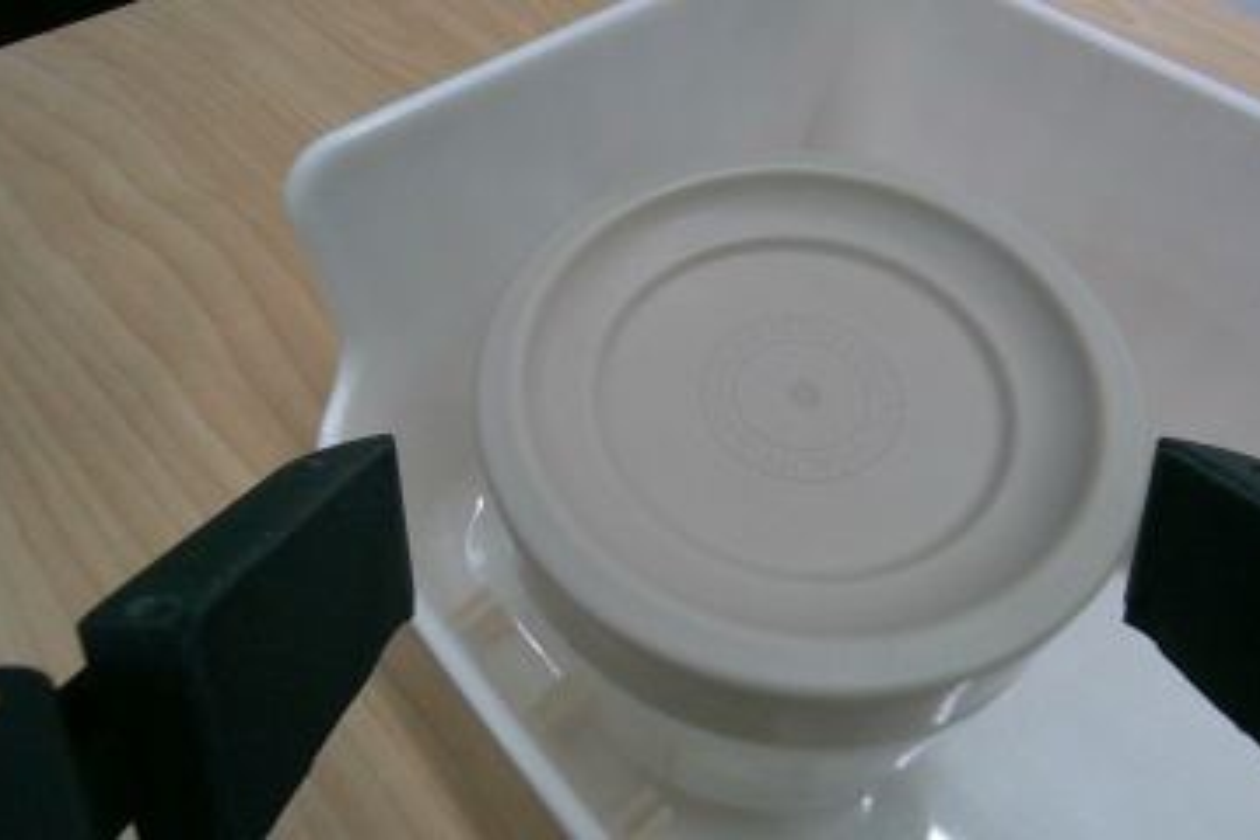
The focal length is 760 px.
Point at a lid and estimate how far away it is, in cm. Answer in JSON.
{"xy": [810, 421], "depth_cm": 9.4}
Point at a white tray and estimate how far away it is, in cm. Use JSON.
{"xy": [1244, 232], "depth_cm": 13.1}
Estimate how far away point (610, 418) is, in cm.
9.3
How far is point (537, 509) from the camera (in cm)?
8.0
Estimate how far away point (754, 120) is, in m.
0.174
